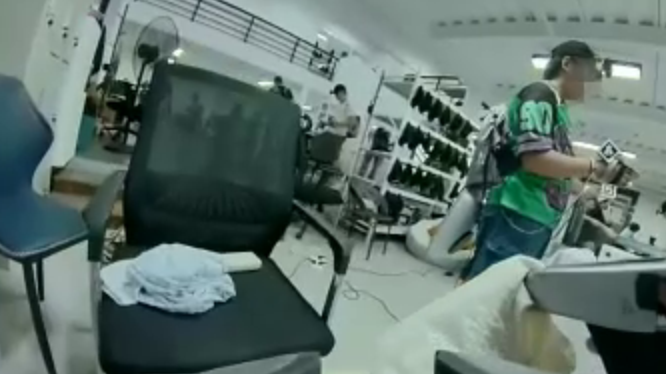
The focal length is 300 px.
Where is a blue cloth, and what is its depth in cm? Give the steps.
Location: (505, 233)
Edges: (476, 240), (536, 257)
Apparent span = sqrt((536 - 476)**2 + (257 - 240)**2) = 62 px
Actual span ~ 25.0 cm
Distance = focal length * actual span / apparent span = 300 * 25.0 / 62 = 121.0 cm
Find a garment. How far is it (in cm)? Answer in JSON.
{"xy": [537, 113], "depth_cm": 104.2}
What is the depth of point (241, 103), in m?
0.866
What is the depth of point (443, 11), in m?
3.257
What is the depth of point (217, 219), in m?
0.821
